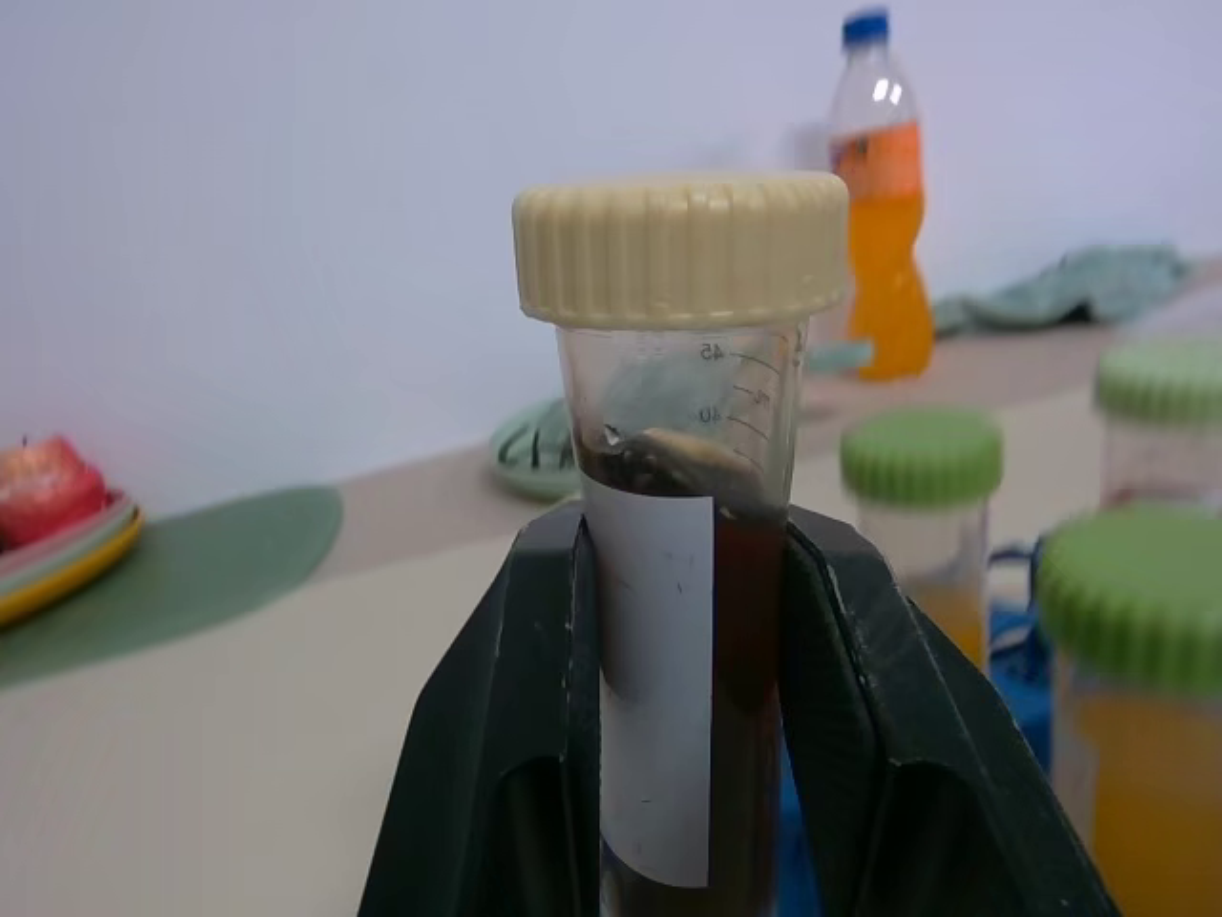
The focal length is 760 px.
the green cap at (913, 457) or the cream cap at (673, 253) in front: The cream cap
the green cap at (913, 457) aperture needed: 32 millimeters
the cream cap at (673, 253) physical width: 13 millimeters
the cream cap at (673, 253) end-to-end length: 32 millimeters
